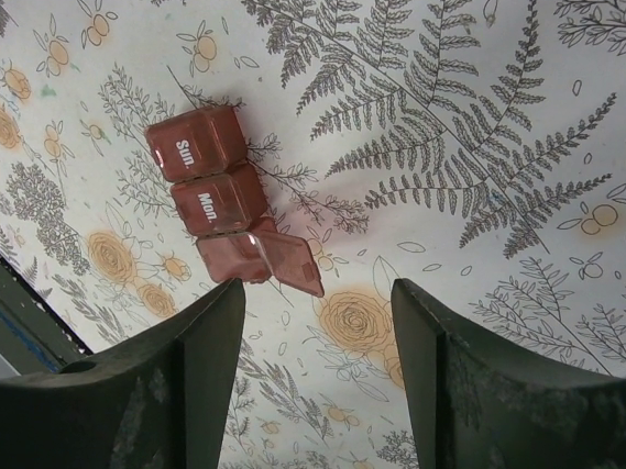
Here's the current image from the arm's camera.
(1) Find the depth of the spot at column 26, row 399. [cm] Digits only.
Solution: 4.4
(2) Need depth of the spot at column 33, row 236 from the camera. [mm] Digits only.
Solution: 314
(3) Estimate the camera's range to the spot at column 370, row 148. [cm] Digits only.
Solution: 18.4
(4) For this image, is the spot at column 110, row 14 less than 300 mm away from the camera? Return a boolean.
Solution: true
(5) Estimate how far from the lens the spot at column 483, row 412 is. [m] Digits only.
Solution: 0.067
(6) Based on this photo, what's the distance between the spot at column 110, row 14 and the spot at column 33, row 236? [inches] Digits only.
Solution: 7.3
